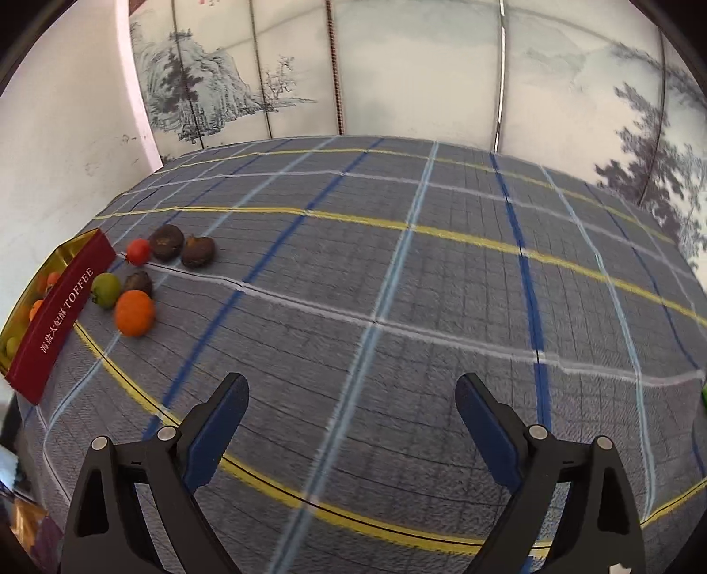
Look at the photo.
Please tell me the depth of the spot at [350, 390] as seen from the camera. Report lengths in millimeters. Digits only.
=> 136
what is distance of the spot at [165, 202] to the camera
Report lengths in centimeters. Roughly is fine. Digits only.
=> 36
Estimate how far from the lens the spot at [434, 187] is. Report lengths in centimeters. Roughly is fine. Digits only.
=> 29
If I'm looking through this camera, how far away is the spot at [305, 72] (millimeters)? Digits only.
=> 692
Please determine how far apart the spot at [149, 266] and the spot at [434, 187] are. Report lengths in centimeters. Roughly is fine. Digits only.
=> 34
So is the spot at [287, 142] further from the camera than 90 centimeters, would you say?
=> Nope
